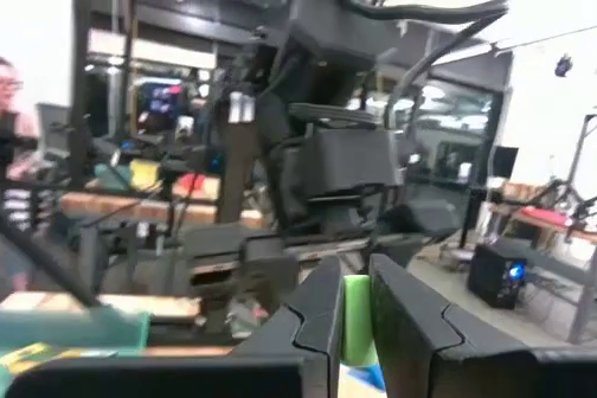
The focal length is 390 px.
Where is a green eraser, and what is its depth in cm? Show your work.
Position in the image: (359, 353)
Edges: (360, 275), (360, 366)
Apparent span = 366 - 275 = 91 px
True span ≈ 2.2 cm
Distance = focal length · true span / apparent span = 390 · 2.2 / 91 = 9.4 cm
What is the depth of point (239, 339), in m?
0.66
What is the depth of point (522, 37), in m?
4.42
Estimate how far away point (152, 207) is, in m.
1.53
